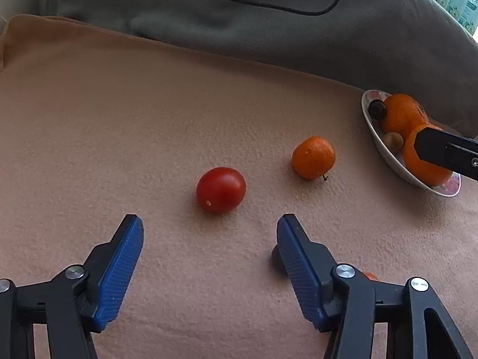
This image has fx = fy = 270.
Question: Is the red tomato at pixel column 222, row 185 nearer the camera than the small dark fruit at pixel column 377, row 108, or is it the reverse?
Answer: the red tomato

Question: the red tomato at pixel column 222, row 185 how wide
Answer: 3.2cm

